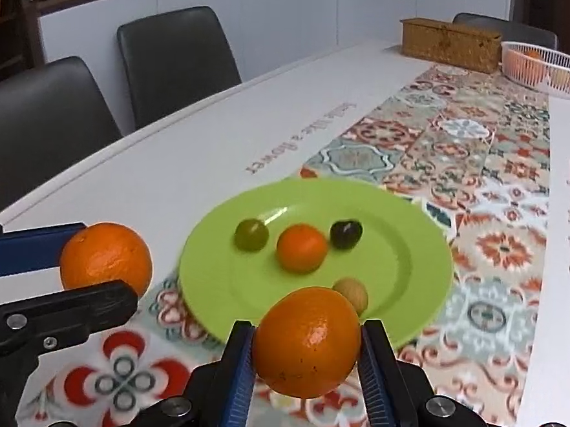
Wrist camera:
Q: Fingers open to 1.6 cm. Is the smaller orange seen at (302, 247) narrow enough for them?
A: no
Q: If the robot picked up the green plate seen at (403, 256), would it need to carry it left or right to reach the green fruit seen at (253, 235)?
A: left
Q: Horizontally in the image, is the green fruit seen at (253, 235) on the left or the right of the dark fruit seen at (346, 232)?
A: left
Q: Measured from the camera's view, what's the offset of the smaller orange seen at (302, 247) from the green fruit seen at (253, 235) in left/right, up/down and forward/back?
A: 4.2 cm to the right, 0.8 cm down and 2.7 cm back
